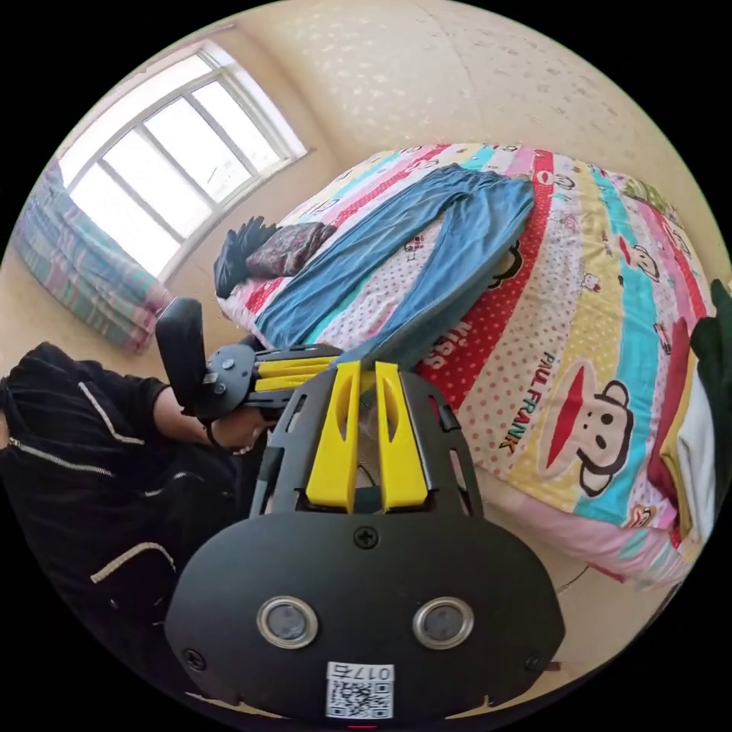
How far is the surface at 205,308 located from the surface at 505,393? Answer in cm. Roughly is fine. 176 centimetres
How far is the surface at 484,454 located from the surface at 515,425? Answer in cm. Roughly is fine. 6 centimetres
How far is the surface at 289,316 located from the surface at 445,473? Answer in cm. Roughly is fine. 54 centimetres
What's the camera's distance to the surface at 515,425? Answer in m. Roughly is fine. 0.24 metres
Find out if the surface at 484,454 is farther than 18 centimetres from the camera yep
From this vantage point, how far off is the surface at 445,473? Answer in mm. 65 millimetres
